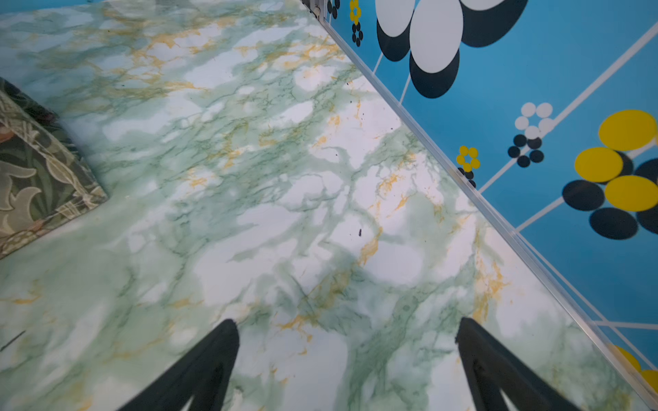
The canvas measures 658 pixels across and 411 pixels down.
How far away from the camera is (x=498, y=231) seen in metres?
0.23

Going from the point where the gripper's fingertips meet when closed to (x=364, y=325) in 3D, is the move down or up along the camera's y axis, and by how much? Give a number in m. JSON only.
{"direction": "down", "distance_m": 0.036}

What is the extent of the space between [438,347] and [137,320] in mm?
212

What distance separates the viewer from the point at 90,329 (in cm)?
14.7

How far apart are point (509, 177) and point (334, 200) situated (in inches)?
8.03

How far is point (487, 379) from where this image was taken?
77mm

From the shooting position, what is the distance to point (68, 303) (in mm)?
152

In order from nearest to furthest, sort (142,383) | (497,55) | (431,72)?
(142,383)
(497,55)
(431,72)

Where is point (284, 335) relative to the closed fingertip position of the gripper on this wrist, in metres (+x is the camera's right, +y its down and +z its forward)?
(-0.040, 0.037, 0.066)

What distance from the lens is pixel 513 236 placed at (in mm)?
281

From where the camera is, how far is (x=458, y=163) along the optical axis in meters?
0.31

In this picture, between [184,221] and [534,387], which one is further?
[184,221]

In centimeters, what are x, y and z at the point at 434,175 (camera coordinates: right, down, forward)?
(10.1, -2.6, 24.9)

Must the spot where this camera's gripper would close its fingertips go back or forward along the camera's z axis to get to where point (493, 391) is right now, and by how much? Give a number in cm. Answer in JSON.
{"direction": "back", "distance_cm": 1.8}

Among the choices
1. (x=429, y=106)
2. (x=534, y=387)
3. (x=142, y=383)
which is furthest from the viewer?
(x=429, y=106)

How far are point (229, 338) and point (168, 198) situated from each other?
6.17 inches

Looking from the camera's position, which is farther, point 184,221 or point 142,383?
point 184,221

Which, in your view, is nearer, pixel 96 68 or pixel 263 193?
pixel 263 193

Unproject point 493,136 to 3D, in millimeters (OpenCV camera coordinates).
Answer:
(173, -68, 262)

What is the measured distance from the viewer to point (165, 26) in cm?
30.2

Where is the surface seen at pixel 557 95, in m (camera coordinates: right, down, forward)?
(0.191, -0.087, 0.203)

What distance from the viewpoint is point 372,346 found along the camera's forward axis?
0.17 metres

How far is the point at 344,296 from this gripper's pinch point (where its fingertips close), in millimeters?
86

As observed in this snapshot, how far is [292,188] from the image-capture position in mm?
217

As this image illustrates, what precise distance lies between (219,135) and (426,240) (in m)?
0.22

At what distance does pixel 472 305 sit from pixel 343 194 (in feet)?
0.46

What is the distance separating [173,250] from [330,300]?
127 millimetres
